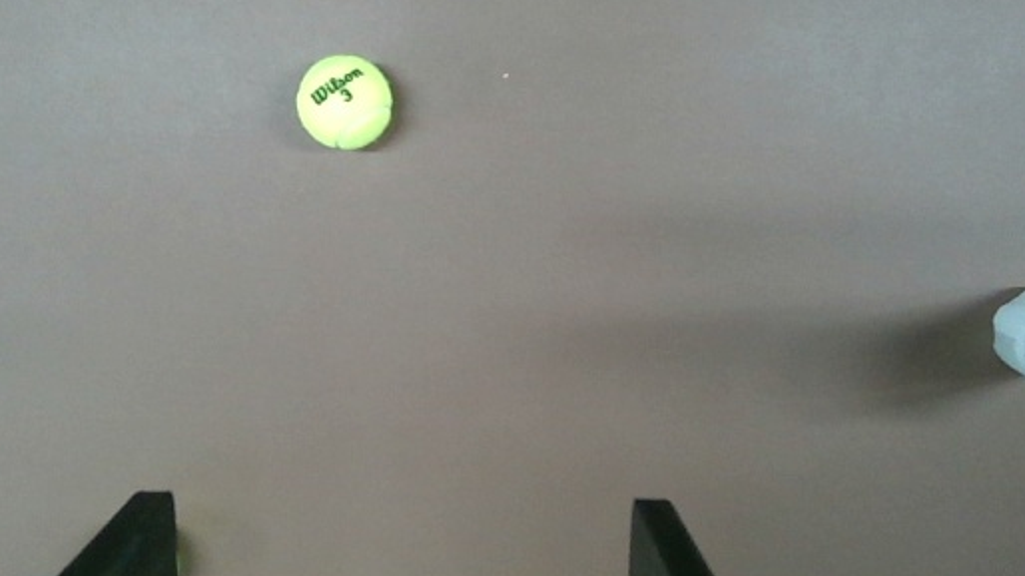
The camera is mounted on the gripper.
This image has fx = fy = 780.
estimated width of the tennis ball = 6.7 cm
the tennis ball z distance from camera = 54.0 cm
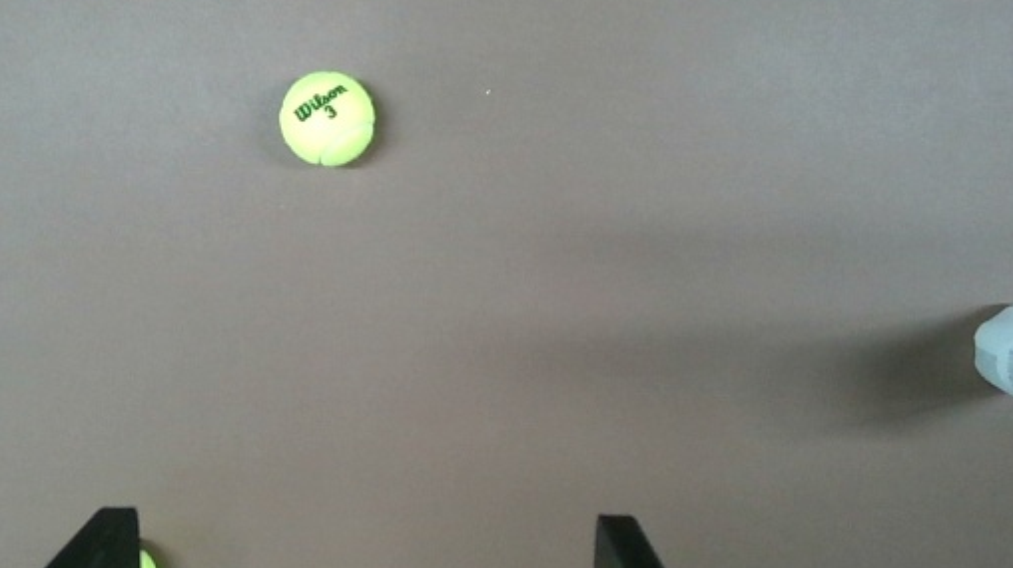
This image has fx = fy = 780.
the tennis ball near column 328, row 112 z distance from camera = 53.8 cm
